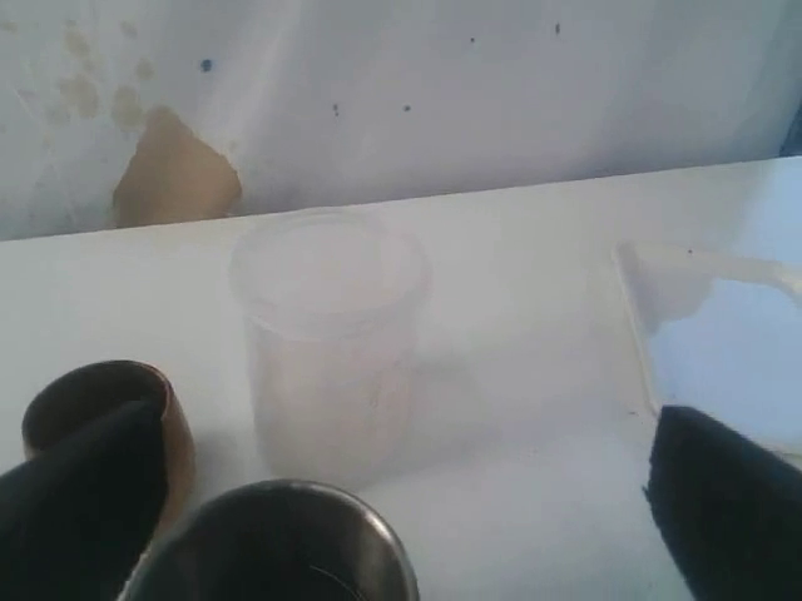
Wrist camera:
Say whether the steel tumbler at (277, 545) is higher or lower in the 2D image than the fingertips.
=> lower
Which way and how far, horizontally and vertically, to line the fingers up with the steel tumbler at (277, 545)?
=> left 4.9 centimeters, then down 11.1 centimeters
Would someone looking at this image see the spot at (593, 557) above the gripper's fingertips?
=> no
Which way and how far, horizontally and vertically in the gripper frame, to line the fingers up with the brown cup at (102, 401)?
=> left 16.4 centimeters, then down 11.3 centimeters
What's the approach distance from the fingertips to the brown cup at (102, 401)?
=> 19.3 centimeters
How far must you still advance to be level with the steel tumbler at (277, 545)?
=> 8.7 centimeters
